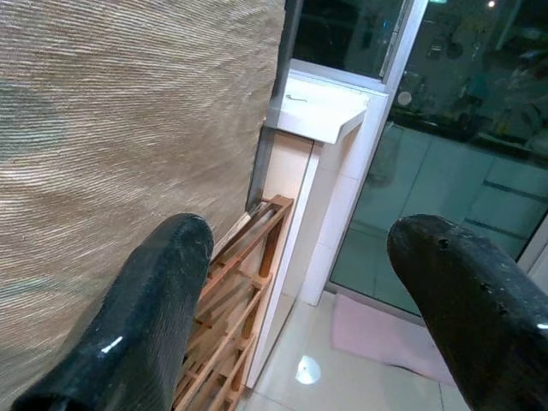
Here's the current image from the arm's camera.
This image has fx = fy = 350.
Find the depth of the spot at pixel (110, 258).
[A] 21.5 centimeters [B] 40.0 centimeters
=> [A] 21.5 centimeters
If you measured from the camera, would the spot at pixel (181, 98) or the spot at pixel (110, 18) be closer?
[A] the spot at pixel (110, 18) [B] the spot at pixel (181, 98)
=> [A] the spot at pixel (110, 18)
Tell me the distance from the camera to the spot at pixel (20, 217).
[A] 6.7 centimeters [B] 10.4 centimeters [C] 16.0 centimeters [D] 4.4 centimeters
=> [C] 16.0 centimeters
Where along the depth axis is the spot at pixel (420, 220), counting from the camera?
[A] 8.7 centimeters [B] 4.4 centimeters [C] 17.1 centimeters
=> [A] 8.7 centimeters
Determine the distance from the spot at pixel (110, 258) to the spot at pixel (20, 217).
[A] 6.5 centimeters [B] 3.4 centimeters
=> [A] 6.5 centimeters
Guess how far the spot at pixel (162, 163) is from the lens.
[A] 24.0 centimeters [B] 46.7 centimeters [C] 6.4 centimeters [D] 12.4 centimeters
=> [A] 24.0 centimeters
